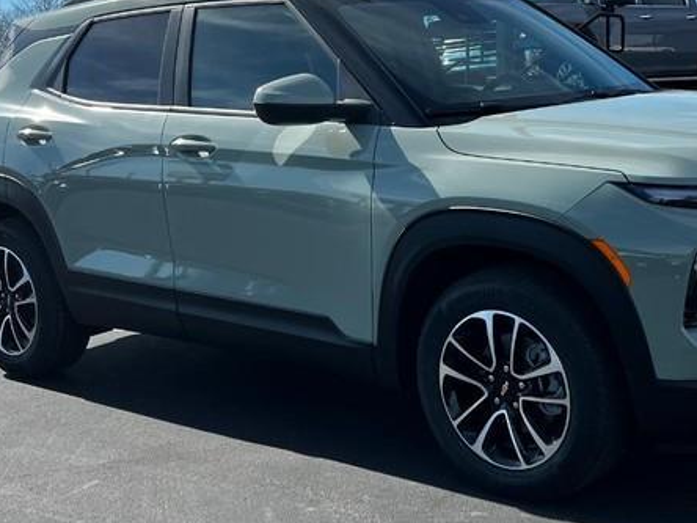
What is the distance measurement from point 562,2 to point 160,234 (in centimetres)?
928

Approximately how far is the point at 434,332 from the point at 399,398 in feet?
4.65

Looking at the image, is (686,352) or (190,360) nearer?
(686,352)

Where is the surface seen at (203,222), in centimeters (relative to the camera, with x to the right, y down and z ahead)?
(-59, -16, 466)

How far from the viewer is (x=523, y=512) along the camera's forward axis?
3836 millimetres

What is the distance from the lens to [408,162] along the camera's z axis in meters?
3.95

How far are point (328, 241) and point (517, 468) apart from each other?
3.53ft

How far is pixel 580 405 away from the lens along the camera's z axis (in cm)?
358

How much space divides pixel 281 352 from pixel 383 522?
2.99ft

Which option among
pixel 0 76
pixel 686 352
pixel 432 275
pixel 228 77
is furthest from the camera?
pixel 0 76

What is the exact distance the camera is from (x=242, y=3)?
476cm

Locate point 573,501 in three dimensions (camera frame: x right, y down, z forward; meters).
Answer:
(0.77, 0.82, 3.87)

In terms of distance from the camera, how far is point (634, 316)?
3404mm

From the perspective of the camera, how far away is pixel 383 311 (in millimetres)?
4071

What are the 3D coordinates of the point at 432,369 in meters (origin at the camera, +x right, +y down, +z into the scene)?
(0.30, 0.38, 3.98)

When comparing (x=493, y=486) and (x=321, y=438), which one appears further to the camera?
(x=321, y=438)

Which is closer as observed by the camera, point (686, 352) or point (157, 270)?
point (686, 352)

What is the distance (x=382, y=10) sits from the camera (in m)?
4.55

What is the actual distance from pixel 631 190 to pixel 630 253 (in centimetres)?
19

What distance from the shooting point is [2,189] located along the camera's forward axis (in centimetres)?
559

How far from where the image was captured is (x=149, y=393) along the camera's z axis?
18.5 feet

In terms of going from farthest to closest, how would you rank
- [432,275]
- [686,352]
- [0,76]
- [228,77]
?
[0,76] > [228,77] > [432,275] > [686,352]

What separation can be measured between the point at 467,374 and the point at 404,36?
4.54ft
